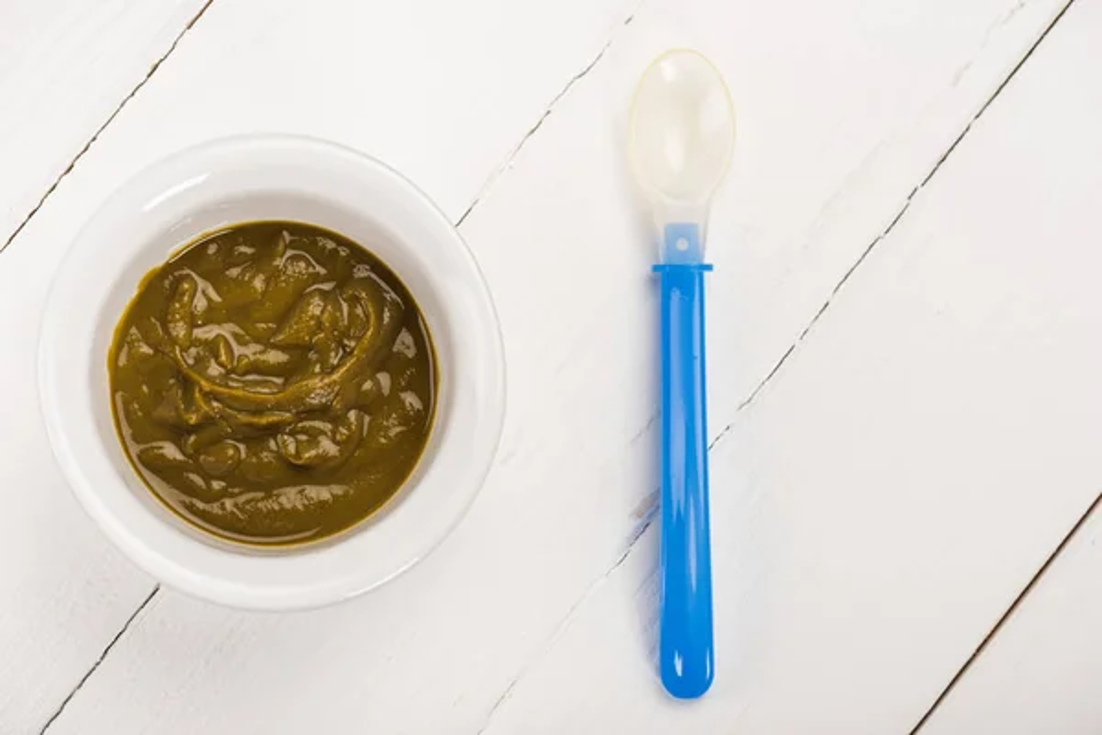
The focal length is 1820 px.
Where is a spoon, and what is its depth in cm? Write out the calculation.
Pixel: (678, 215)
Edges: (678, 50), (684, 695)
Apparent size = √((684 − 678)² + (695 − 50)²) = 645 px
Actual size ≈ 15.9 cm
Depth = focal length × actual size / apparent size = 1820 × 15.9 / 645 = 44.9 cm
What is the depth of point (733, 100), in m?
0.460
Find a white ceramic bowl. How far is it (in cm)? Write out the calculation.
Pixel: (245, 199)
Edges: (175, 155), (377, 585)
Apparent size = √((377 − 175)² + (585 − 155)²) = 475 px
Actual size ≈ 10.4 cm
Depth = focal length × actual size / apparent size = 1820 × 10.4 / 475 = 39.8 cm
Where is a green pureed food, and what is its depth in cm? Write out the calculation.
Pixel: (274, 384)
Edges: (116, 337), (428, 429)
Apparent size = √((428 − 116)² + (429 − 337)²) = 325 px
Actual size ≈ 7.2 cm
Depth = focal length × actual size / apparent size = 1820 × 7.2 / 325 = 40.3 cm
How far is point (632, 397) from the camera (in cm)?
45.6
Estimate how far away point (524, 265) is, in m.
0.455
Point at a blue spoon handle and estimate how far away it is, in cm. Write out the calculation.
Pixel: (684, 486)
Edges: (684, 243), (687, 695)
Apparent size = √((687 − 684)² + (695 − 243)²) = 452 px
Actual size ≈ 11.1 cm
Depth = focal length × actual size / apparent size = 1820 × 11.1 / 452 = 44.7 cm
